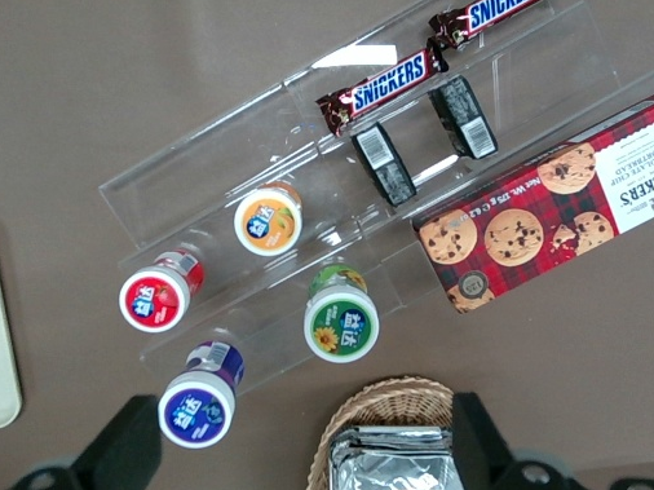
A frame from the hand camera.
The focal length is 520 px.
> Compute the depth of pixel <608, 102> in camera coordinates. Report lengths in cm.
Its depth is about 53.2 cm.
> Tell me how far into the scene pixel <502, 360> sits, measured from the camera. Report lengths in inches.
That's 23.8 in.
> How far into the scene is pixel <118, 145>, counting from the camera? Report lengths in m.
Close to 0.557 m.
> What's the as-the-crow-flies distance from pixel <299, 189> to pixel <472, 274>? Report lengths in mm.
About 223 mm, straight-line.
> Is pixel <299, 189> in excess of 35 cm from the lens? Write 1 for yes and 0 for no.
1
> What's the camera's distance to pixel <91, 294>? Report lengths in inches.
Roughly 23.4 in from the viewpoint.
